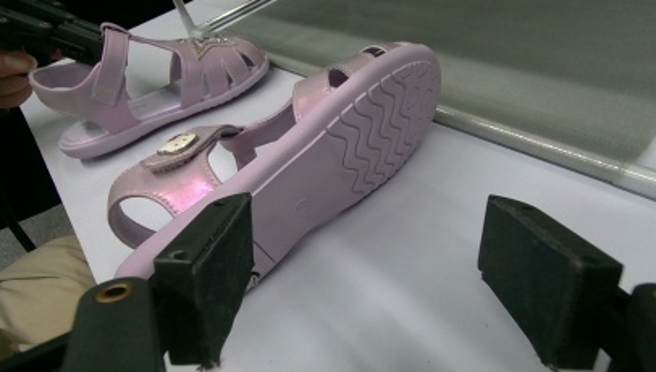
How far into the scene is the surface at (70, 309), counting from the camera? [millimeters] 298 mm from the camera.
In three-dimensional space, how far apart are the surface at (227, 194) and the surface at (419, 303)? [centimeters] Close to 8.7 cm.
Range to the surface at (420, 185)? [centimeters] About 18.6 cm.
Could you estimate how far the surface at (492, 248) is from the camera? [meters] 0.098 m or so.
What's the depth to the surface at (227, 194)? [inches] Approximately 4.8 in.
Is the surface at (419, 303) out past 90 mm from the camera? yes
